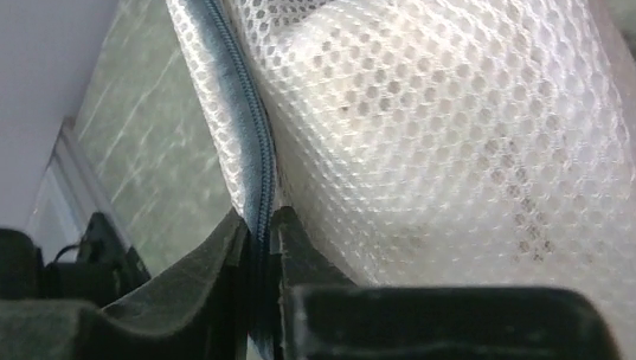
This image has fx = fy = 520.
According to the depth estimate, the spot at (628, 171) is 120 mm from the camera.
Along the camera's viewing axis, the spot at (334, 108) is 131 mm out.
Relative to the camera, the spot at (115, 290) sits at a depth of 454 mm.
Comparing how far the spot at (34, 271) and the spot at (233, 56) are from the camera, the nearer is the spot at (233, 56).
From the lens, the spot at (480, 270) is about 137 mm away.
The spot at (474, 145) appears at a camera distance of 128 mm.
